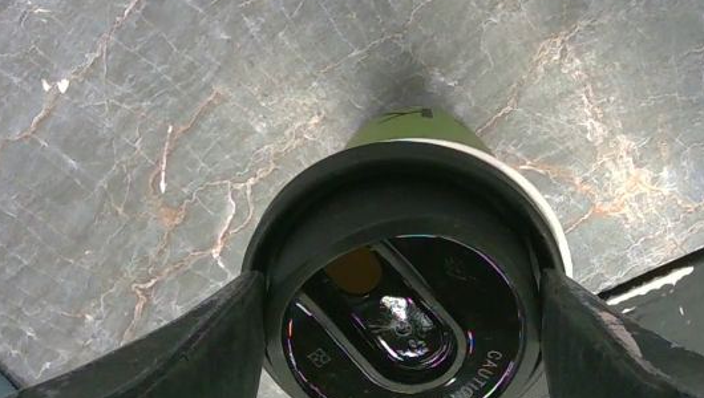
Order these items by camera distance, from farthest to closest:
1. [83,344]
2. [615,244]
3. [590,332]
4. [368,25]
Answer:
1. [83,344]
2. [615,244]
3. [368,25]
4. [590,332]

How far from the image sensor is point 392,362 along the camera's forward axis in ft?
0.492

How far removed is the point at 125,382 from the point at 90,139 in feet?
0.717

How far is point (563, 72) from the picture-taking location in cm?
24.0

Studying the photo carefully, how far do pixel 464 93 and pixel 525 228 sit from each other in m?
0.121

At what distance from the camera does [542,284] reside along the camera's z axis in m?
0.140

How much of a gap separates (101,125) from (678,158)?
262mm

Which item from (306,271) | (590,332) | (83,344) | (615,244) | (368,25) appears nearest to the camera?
(590,332)

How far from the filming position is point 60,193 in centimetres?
28.9

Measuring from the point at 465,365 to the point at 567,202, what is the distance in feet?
0.464

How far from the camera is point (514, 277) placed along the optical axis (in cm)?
13.2

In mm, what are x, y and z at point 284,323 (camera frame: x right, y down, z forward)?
(-16, 31, 144)

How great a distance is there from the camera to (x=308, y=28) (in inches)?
9.72

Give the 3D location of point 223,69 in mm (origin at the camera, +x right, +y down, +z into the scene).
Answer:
(-55, -56, 258)

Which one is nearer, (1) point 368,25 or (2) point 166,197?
(1) point 368,25

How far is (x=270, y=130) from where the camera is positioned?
0.870ft

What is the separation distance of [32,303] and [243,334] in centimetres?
23.6

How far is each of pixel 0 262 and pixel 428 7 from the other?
246 millimetres

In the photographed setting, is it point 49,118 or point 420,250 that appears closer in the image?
point 420,250

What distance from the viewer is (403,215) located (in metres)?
0.129

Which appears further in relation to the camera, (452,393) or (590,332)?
(452,393)

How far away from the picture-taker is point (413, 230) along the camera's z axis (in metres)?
0.129

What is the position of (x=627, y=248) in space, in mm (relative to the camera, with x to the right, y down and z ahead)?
(133, 24, 265)
